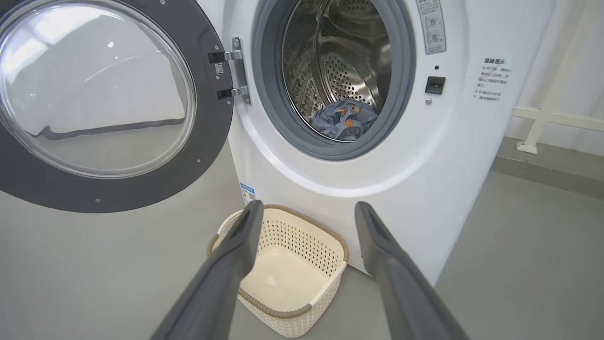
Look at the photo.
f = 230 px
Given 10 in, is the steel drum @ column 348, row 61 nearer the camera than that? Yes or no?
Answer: no
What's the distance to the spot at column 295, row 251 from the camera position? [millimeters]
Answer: Maybe 613 mm.
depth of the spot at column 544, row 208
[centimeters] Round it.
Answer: Looks like 74 cm.
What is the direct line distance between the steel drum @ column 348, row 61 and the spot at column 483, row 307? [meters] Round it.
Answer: About 0.70 m apart.
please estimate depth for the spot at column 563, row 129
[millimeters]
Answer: 822 mm from the camera.
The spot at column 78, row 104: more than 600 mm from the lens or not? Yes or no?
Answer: no
